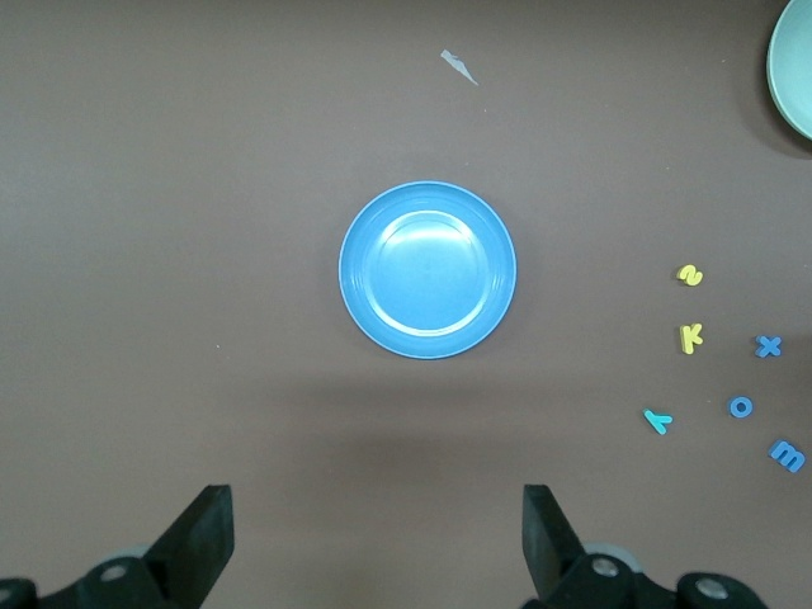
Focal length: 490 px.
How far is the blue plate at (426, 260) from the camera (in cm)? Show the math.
Real size ≈ 19.8 cm
Edges: (365, 332), (490, 206)
Size in the image = √((490 - 365)² + (332 - 206)²) = 177 px
Depth = focal length · real size / size in the image = 490 · 19.8 / 177 = 54.8 cm
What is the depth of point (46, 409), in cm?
60.1
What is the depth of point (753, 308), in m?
0.564
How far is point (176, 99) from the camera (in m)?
0.567
